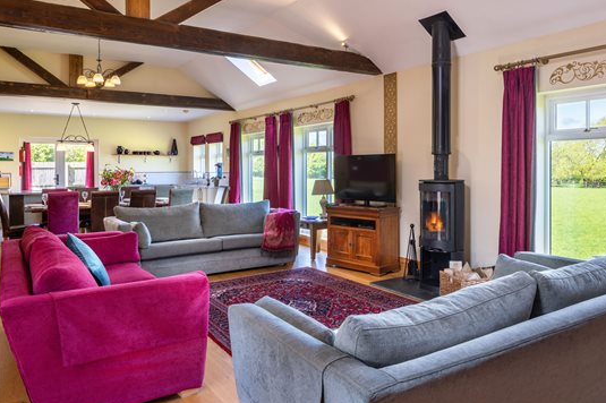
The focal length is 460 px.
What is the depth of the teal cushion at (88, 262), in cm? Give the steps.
Endpoints: (68, 233), (109, 284)
Actual size ≈ 40.9 cm
Size in the image = sqrt((109 - 68)^2 + (284 - 233)^2) = 65 px
Depth = focal length * actual size / size in the image = 460 * 40.9 / 65 = 289.4 cm
